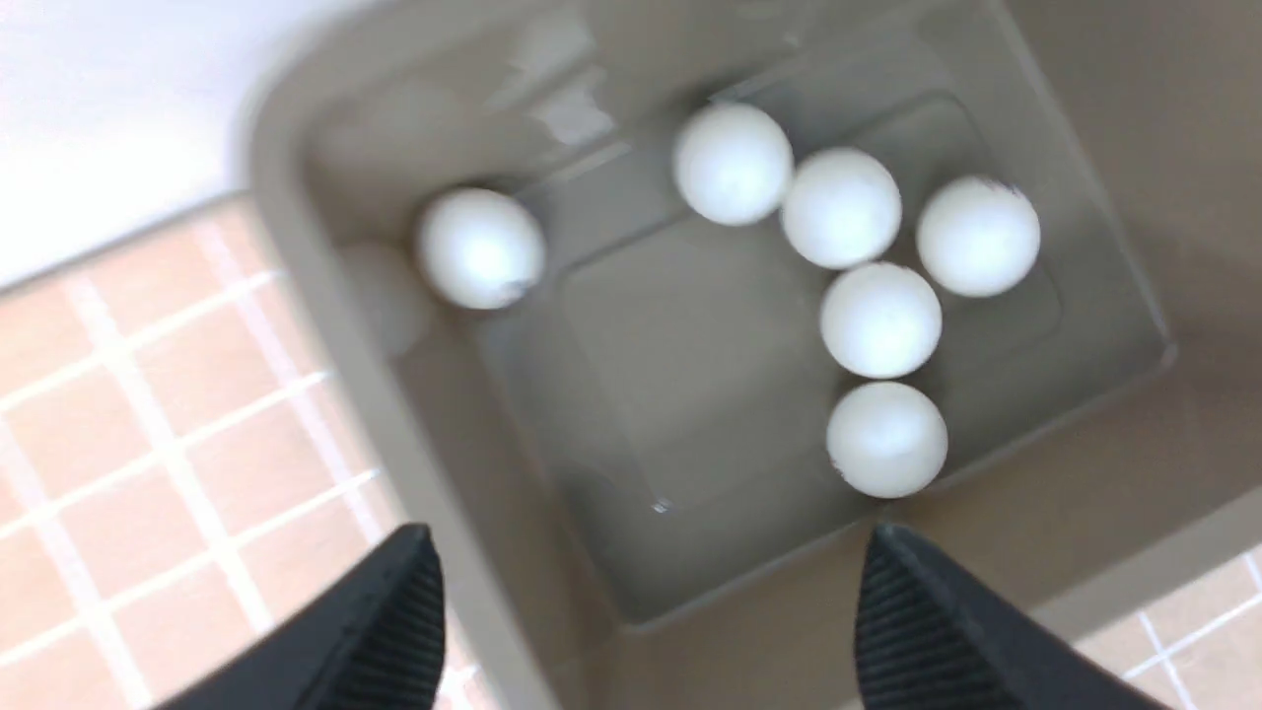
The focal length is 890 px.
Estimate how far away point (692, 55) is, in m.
0.300
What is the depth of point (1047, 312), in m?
0.345
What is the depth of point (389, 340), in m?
0.246
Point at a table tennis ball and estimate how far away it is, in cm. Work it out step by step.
Position in the image: (979, 220)
Opposite edges: (921, 219), (1035, 257)
Span in pixels = sqrt((1035 - 921)**2 + (257 - 219)**2) = 120 px
True span ~ 4.0 cm
Distance from the camera = focal length * true span / span in pixels = 890 * 4.0 / 120 = 29.7 cm
